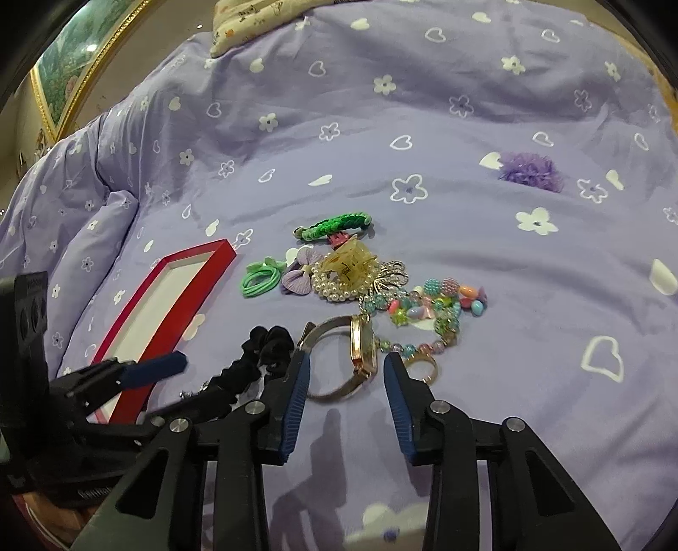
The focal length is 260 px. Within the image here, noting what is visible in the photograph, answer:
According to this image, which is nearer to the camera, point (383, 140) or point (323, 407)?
point (323, 407)

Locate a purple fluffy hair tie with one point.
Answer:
(529,169)

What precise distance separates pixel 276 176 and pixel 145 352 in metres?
0.35

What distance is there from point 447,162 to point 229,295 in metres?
0.32

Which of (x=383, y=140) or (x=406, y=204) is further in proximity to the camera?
(x=383, y=140)

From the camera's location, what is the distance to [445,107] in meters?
0.34

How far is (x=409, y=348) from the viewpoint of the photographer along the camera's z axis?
0.16 metres

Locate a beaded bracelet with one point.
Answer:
(440, 305)

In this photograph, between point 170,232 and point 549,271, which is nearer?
point 549,271

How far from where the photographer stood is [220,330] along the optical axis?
240mm

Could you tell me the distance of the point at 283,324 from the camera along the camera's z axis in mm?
217

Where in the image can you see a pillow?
(263, 16)

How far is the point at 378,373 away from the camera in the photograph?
162 millimetres

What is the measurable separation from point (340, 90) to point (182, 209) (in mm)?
447

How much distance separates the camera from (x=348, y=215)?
24.8 centimetres

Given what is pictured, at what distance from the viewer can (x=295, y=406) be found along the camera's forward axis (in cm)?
9.0

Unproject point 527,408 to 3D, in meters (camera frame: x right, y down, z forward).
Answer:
(0.100, 0.064, 0.105)

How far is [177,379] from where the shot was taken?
8.24 inches

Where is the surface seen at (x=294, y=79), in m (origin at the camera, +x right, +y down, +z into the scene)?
(-0.102, -0.432, 0.396)

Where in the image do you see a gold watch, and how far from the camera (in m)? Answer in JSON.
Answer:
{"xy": [362, 352], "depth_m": 0.153}

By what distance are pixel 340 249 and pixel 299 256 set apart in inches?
2.16
